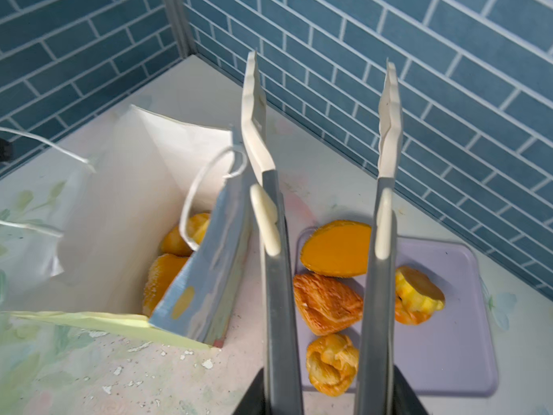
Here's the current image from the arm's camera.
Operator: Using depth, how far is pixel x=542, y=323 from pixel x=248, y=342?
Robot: 0.571 m
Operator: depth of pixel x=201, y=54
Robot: 0.811 m
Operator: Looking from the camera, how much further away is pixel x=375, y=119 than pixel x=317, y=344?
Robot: 0.104 m
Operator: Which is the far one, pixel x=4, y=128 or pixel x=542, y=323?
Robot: pixel x=4, y=128
